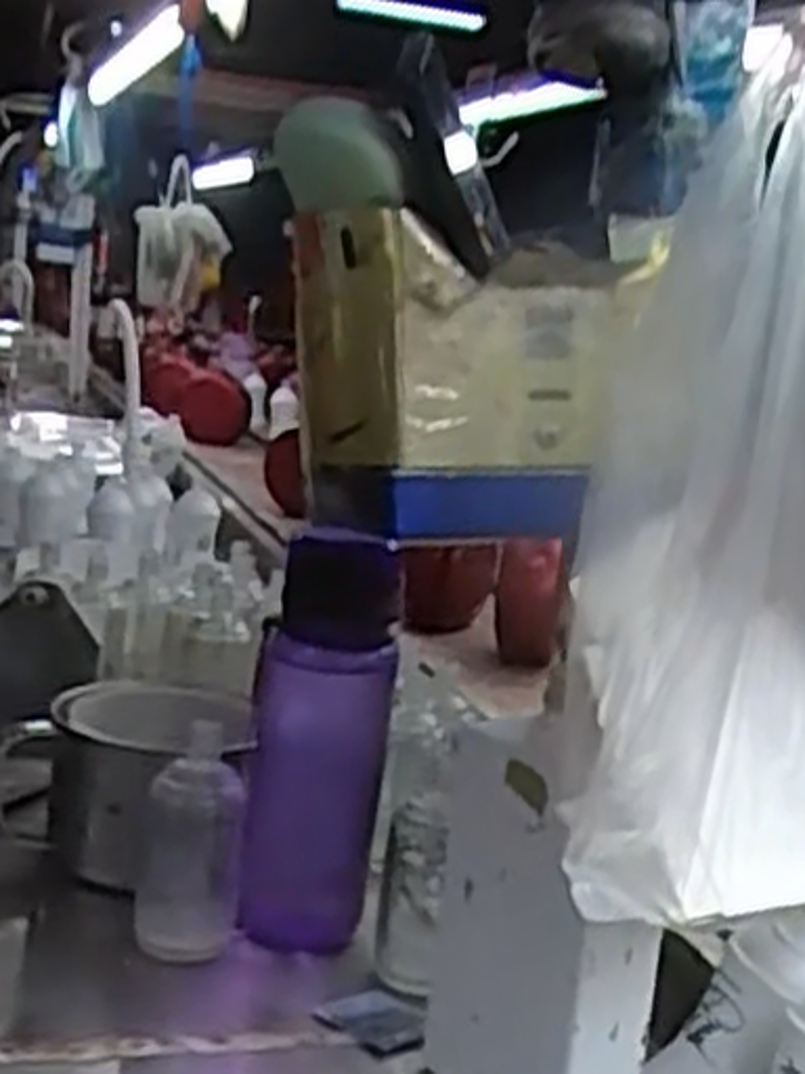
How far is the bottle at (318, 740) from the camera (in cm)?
82.1
